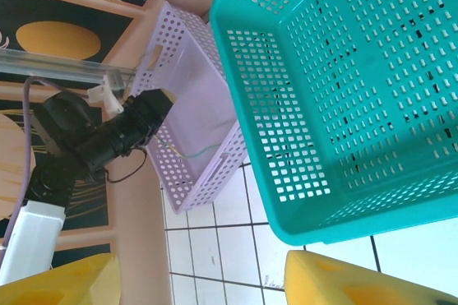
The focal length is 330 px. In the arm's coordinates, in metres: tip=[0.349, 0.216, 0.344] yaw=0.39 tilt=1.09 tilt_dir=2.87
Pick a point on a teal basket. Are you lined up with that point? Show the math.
Teal basket: at (336, 39)
Spot straight below the gripper: right of the picture
Gap right in the picture ≈ -0.150 m
Gap up in the picture ≈ 0.208 m
Picture right, in the arm's axes = (cos(yaw), sin(yaw)) = (cos(0.39), sin(0.39)) = (0.925, 0.380)
Picture up, in the arm's axes = (-sin(yaw), cos(yaw)) = (-0.380, 0.925)
Move = gap right × picture right + gap up × picture up = -0.150 × (0.925, 0.380) + 0.208 × (-0.380, 0.925) = (-0.218, 0.135) m
New position = tip + move = (0.349, 0.216) + (-0.218, 0.135) = (0.131, 0.351) m
Length of the move = √((-0.218)² + 0.135²) = 0.256 m
Lined up (within 0.02 m)? 0.256 ≥ 0.02, so no
